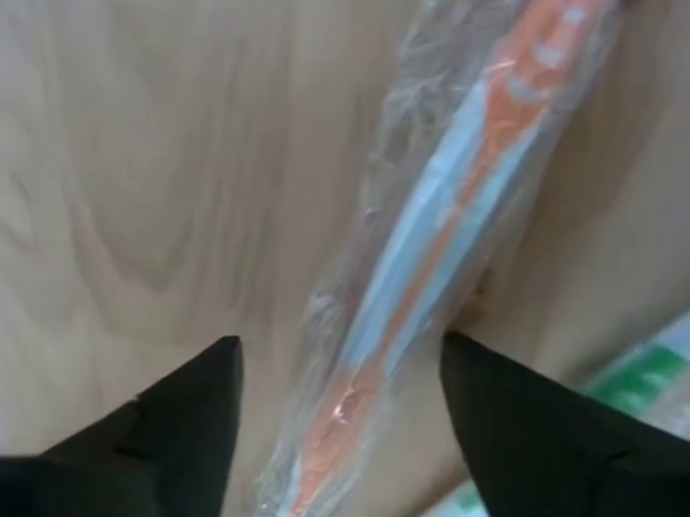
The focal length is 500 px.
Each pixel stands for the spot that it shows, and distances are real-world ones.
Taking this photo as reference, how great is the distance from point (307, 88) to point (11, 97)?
60 millimetres

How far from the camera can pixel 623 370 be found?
11.2cm

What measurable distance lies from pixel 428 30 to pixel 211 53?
3.7 cm

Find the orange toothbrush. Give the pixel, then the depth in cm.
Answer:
(444,276), 10.5 cm

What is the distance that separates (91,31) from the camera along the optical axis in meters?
0.085

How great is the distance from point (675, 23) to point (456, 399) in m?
0.071

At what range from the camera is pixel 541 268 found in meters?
0.103

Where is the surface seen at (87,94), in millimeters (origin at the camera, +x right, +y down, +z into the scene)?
(-50, -32, 92)

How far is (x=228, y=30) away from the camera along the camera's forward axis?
84mm

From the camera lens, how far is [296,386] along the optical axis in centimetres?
12.8

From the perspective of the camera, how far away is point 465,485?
0.466 ft

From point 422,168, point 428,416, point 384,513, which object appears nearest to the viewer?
point 422,168

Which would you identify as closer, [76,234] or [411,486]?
[76,234]

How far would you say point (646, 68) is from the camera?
0.268 feet

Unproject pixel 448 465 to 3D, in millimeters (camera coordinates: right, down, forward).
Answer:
(28, 56, 138)

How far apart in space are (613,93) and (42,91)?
0.337 ft

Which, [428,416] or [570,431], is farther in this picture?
[428,416]

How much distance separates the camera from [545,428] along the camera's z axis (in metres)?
0.072
